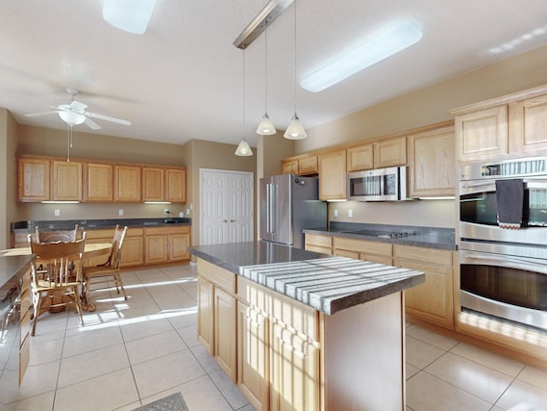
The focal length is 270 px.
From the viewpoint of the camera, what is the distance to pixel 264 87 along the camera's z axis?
3.23 m

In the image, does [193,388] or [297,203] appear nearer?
[193,388]

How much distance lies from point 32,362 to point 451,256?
3733 millimetres

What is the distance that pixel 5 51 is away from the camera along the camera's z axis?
101 inches

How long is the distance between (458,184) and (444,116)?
39.3 inches

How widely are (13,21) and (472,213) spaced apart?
410cm

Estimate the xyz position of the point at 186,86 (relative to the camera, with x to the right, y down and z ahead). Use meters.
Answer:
(-1.04, -1.43, 3.25)

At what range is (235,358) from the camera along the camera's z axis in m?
1.72

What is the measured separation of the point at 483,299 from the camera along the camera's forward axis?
89.4 inches

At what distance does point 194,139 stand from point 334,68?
12.6 feet

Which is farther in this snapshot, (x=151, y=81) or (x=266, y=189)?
(x=266, y=189)

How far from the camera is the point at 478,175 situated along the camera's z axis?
2.31 meters

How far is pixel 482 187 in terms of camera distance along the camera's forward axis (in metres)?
2.27

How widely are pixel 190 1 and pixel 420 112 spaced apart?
2751 millimetres

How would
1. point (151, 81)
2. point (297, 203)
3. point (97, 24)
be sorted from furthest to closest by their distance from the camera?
point (297, 203), point (151, 81), point (97, 24)

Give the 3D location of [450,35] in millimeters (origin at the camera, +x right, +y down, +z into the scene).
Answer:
(1489, -1430, 2211)

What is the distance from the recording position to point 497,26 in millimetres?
2107

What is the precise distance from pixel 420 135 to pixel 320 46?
4.83 feet

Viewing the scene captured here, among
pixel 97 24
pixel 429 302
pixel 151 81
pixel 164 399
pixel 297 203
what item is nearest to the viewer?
pixel 164 399

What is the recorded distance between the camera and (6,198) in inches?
160

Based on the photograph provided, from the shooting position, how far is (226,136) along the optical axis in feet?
18.3

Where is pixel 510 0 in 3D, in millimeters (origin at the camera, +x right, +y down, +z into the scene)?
(1670, -1438, 1837)
